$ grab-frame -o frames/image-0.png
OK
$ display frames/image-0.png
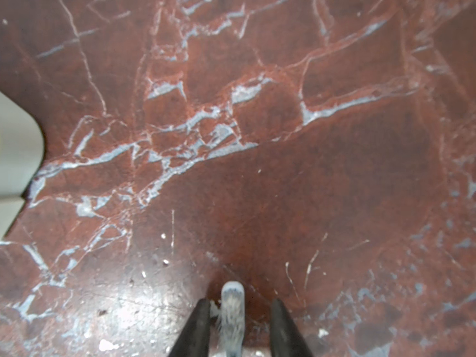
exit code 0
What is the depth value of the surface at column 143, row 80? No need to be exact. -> about 9 cm
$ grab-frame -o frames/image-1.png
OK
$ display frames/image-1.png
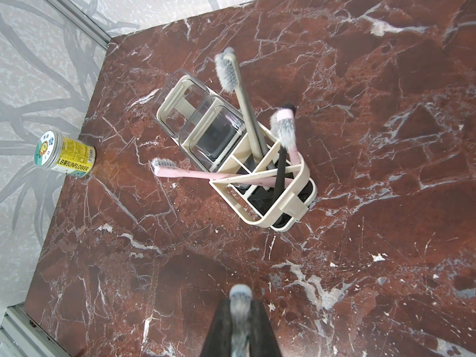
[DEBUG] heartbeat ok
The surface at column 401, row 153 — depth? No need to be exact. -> about 27 cm
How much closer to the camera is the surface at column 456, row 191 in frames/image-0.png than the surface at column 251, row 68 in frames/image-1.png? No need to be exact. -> 30 cm
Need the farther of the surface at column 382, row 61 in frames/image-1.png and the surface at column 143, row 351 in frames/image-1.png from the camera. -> the surface at column 143, row 351 in frames/image-1.png
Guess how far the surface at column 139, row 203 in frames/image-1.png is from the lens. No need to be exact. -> about 43 cm
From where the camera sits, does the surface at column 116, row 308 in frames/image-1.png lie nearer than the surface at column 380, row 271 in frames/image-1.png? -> no
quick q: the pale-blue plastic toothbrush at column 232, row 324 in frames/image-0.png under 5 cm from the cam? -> no
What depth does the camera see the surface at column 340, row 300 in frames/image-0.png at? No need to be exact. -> about 10 cm
